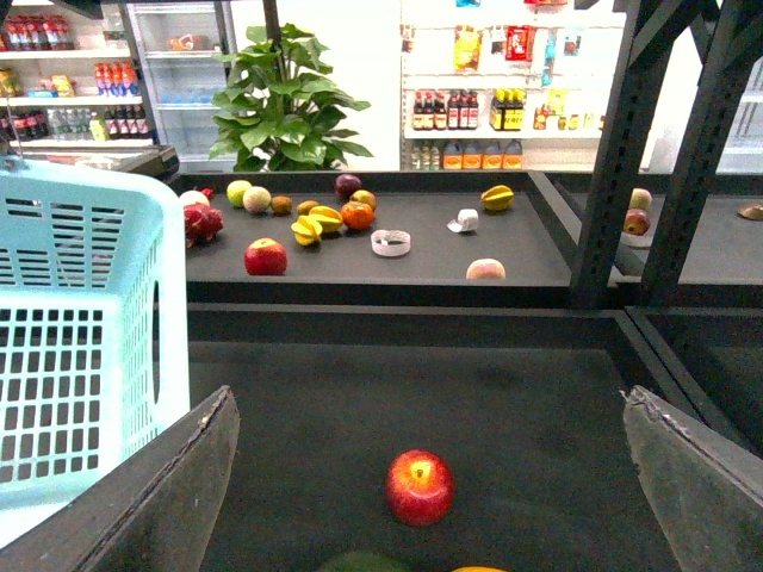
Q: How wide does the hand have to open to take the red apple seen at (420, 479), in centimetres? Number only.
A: 7.6
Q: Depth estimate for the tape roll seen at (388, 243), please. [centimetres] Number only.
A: 113.0
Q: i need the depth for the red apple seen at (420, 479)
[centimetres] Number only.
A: 53.6
